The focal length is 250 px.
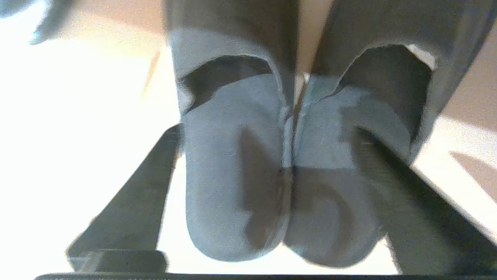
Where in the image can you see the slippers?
[233, 175]

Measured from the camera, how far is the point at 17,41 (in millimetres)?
228

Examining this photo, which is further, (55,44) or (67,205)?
(67,205)

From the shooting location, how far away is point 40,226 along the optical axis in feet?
1.004

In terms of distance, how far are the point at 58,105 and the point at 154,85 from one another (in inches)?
6.98

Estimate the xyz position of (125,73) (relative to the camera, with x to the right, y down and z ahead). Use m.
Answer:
(-0.107, -0.059, 0.216)

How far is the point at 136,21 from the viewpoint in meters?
0.216

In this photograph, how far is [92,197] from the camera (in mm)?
299

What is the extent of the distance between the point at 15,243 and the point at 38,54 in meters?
0.244

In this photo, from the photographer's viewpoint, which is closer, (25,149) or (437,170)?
(437,170)

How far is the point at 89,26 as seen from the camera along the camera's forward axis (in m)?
0.220

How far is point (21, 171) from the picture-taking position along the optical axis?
310 millimetres

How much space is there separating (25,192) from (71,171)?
0.224 feet

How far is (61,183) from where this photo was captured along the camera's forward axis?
304 millimetres

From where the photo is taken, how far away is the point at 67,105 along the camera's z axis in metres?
0.302

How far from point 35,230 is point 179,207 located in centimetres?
19.1

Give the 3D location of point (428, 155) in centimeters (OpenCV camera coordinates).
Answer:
(13.9, 1.1, 19.2)
